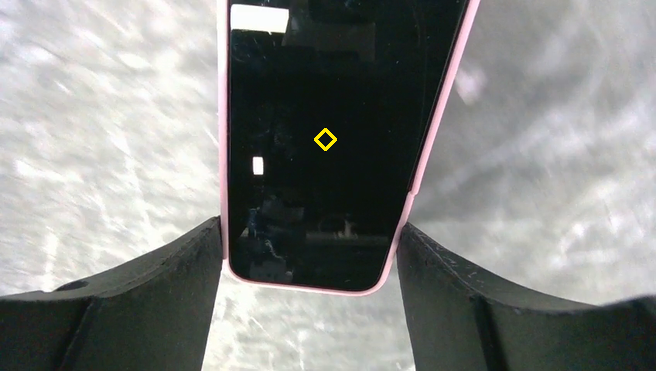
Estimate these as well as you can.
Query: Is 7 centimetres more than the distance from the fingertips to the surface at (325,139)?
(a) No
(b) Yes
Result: b
